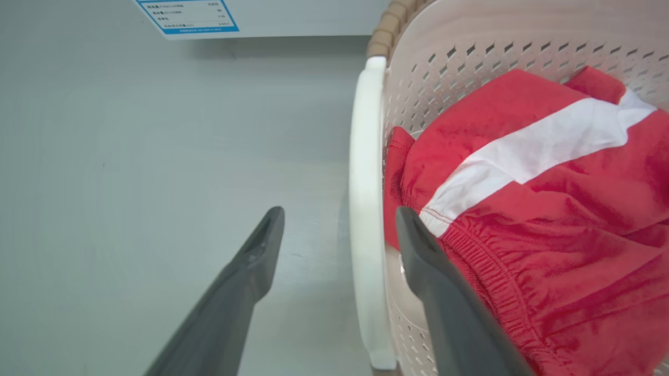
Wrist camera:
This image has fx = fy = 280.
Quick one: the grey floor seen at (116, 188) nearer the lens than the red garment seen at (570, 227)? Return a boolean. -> False
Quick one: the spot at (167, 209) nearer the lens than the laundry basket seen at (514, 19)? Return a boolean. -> False
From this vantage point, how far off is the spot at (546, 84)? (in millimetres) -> That's 173 mm.
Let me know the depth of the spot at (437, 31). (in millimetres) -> I'd estimate 146 mm.
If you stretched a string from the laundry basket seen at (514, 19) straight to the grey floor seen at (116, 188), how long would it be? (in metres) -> ~0.328 m
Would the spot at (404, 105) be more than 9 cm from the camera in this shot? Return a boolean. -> True
